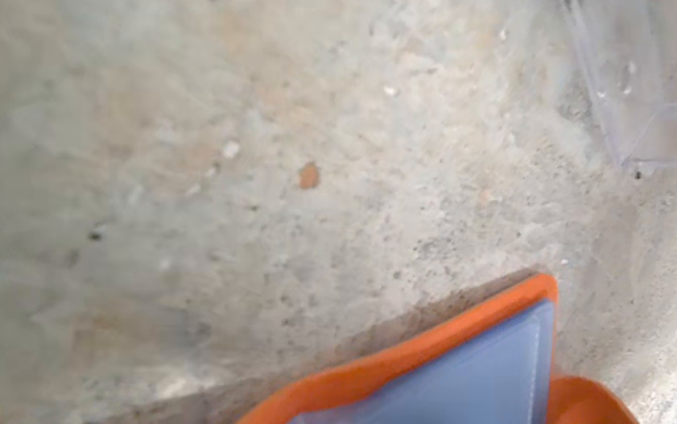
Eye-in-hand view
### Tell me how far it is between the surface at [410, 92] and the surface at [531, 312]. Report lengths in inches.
2.2

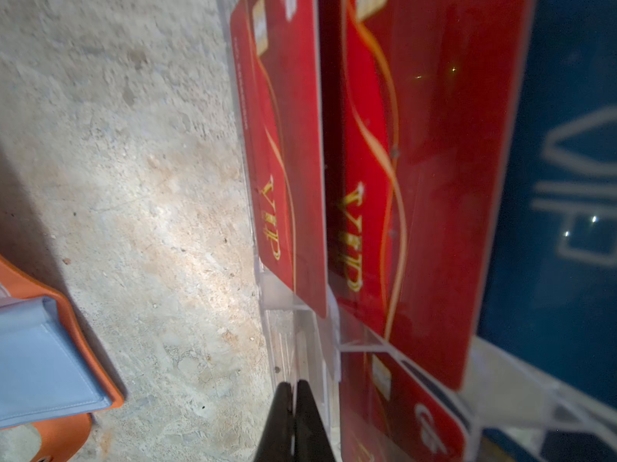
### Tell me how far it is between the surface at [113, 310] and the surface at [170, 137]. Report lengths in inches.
3.6

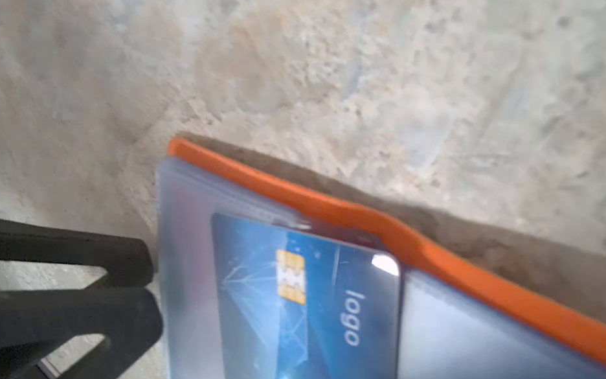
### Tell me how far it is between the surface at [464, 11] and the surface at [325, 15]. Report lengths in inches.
1.2

